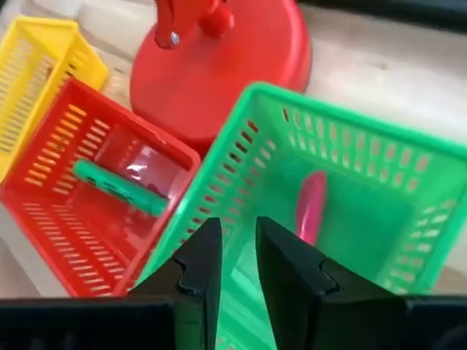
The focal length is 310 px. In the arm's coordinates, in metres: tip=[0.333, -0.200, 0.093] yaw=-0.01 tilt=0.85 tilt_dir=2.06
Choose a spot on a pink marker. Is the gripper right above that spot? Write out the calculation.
Pink marker: pixel (310, 219)
Where the gripper would land: (306, 254)
Offset right in the image ≈ 0.007 m
Offset up in the image ≈ 0.019 m
Image right, in the arm's axes = (cos(yaw), sin(yaw)) = (cos(-0.01), sin(-0.01)) = (1.000, -0.010)
Image up, in the arm's axes = (-sin(yaw), cos(yaw)) = (0.010, 1.000)
Move = offset right · image right + offset up · image up = 0.007 · (1.000, -0.010) + 0.019 · (0.010, 1.000) = (0.007, 0.019) m
Target = tip + move = (0.333, -0.200) + (0.007, 0.019) = (0.340, -0.181) m
Distance to move = √(0.007² + 0.019²) = 0.02025 m
Lined up (within 0.02 m)? 0.02025 ≥ 0.02, so no
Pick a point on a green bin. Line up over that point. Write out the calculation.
Green bin: pixel (351, 175)
Where the gripper would land: (306, 254)
Offset right in the image ≈ 0.032 m
Offset up in the image ≈ 0.043 m
Image right, in the arm's axes = (cos(yaw), sin(yaw)) = (cos(-0.01), sin(-0.01)) = (1.000, -0.010)
Image up, in the arm's axes = (-sin(yaw), cos(yaw)) = (0.010, 1.000)
Move = offset right · image right + offset up · image up = 0.032 · (1.000, -0.010) + 0.043 · (0.010, 1.000) = (0.032, 0.043) m
Target = tip + move = (0.333, -0.200) + (0.032, 0.043) = (0.365, -0.157) m
Distance to move = √(0.032² + 0.043²) = 0.054 m
Lined up to begin with (within 0.02 m)? 0.054 ≥ 0.02, so no
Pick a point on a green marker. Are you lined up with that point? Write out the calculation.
Green marker: pixel (120, 187)
Where the gripper would land: (306, 254)
Offset right in the image ≈ -0.132 m
Offset up in the image ≈ 0.056 m
Image right, in the arm's axes = (cos(yaw), sin(yaw)) = (cos(-0.01), sin(-0.01)) = (1.000, -0.010)
Image up, in the arm's axes = (-sin(yaw), cos(yaw)) = (0.010, 1.000)
Move = offset right · image right + offset up · image up = -0.132 · (1.000, -0.010) + 0.056 · (0.010, 1.000) = (-0.131, 0.057) m
Target = tip + move = (0.333, -0.200) + (-0.131, 0.057) = (0.202, -0.143) m
Distance to move = √((-0.131)² + 0.057²) = 0.143 m
Lined up (within 0.02 m)? 0.143 ≥ 0.02, so no
